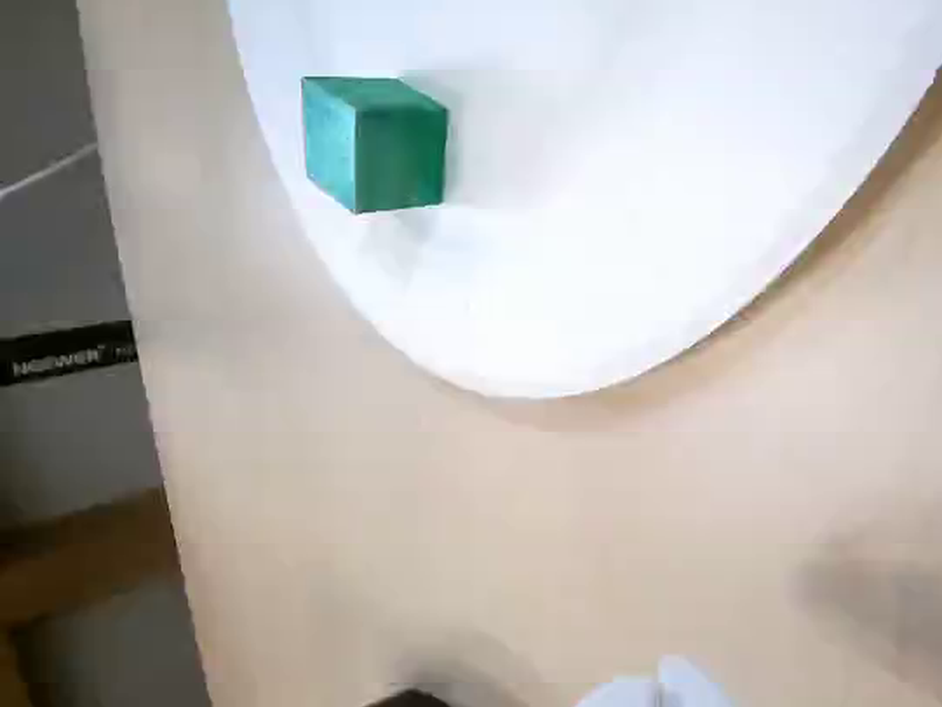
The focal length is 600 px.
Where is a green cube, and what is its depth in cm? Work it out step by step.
Location: (375, 143)
Opposite edges: (305, 145), (446, 145)
Size in pixels = 446 − 305 = 141 px
Real size ≈ 3.0 cm
Depth = focal length × real size / size in pixels = 600 × 3.0 / 141 = 12.8 cm
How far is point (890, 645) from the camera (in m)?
0.107
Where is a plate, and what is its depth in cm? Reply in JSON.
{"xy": [697, 168], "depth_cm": 9.9}
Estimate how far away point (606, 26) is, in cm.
10.5
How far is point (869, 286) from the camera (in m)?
0.094
